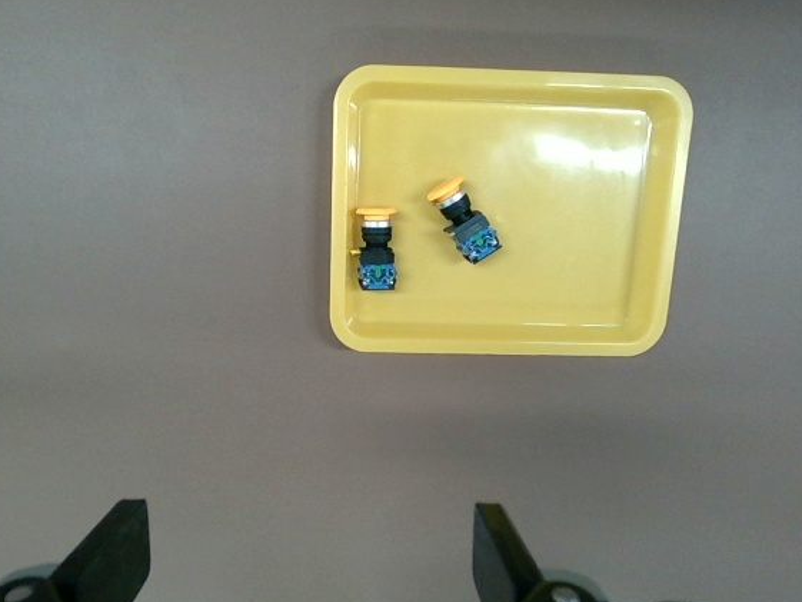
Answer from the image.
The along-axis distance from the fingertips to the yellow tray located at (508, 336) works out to 40 centimeters.
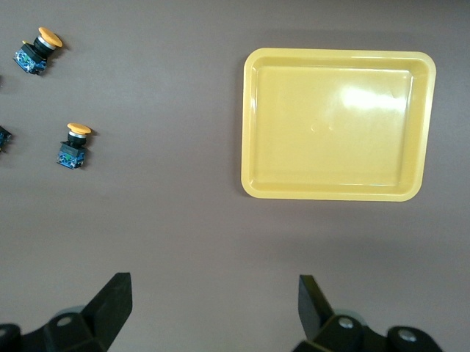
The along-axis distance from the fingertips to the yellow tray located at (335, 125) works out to 38 centimeters.
